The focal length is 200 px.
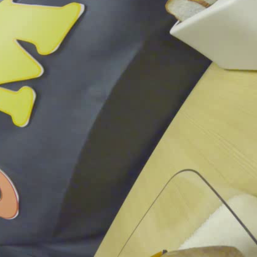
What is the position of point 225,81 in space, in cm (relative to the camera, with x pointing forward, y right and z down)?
(40.5, 20.1, -12.8)

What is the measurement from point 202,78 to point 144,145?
0.850ft

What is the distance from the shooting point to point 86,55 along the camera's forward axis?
1.369 ft

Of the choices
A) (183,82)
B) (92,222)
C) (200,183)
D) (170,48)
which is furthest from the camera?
(92,222)

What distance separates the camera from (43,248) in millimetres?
727

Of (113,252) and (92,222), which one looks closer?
(113,252)

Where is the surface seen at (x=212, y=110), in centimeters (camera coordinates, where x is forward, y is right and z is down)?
(39.9, 17.0, -5.0)

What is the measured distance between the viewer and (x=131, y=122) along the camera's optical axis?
509 mm

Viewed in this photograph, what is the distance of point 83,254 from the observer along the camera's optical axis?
2.515ft

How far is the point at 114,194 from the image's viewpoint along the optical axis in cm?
62.5

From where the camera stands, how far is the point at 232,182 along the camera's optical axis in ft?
0.866

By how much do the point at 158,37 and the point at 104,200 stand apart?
56.1 centimetres

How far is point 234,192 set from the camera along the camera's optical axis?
250mm

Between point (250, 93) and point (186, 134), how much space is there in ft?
0.587

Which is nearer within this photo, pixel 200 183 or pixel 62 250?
pixel 200 183

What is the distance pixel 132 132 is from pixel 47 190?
339 mm

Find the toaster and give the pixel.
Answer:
(244, 28)

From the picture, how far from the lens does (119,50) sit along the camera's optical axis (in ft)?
1.364
